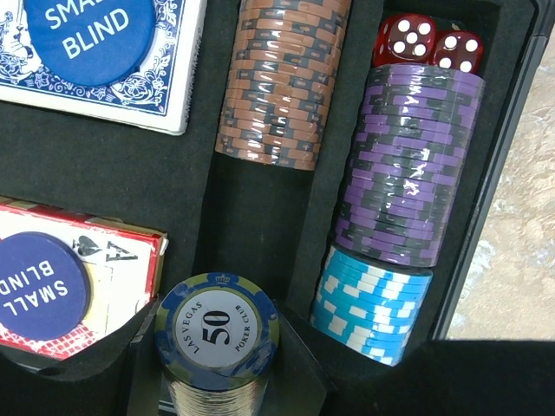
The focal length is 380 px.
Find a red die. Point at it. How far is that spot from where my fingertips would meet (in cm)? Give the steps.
Where the fingertips would meet: pixel (218, 305), depth ≈ 14.6 cm
Red die: pixel (459, 48), depth ≈ 13.8 cm
Ahead = object depth - fingertip depth = 13.8 - 14.6 = -0.8 cm
Right of the fingertips ≈ 8.9 cm
Down from the fingertips ≈ -9.7 cm
Distance = sqrt(ahead^2 + right^2 + down^2) = sqrt((-0.8)^2 + 8.9^2 + (-9.7)^2) = 13.2 cm
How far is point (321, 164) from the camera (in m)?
0.144
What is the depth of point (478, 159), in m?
0.140
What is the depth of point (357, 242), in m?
0.139
